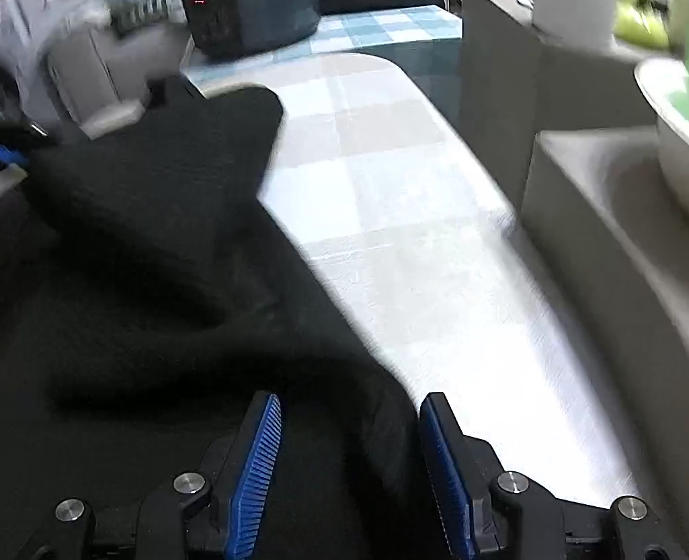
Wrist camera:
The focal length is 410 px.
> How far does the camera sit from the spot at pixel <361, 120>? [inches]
11.9
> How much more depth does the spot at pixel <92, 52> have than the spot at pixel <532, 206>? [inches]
35.2
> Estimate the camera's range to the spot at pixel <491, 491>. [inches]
2.8
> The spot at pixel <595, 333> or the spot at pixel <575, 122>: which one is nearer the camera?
spot at pixel <595, 333>
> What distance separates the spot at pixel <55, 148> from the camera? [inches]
7.6
